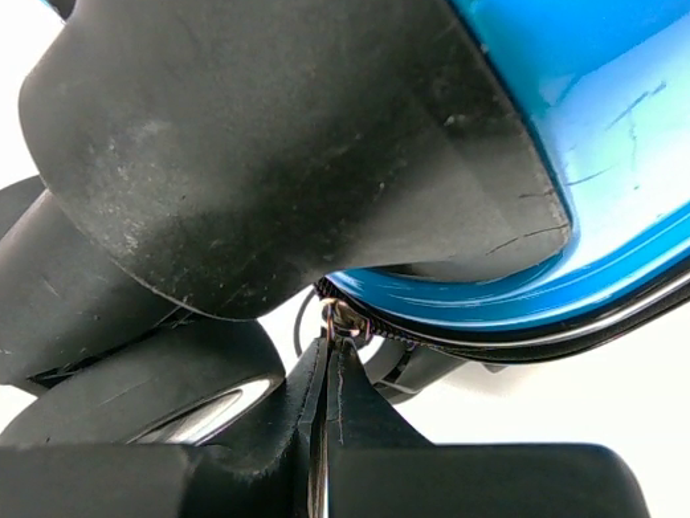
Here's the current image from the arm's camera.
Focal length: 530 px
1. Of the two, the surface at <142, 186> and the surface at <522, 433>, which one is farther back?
surface at <522, 433>
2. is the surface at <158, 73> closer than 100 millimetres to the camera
Yes.
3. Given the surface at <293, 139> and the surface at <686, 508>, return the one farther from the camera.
surface at <686, 508>
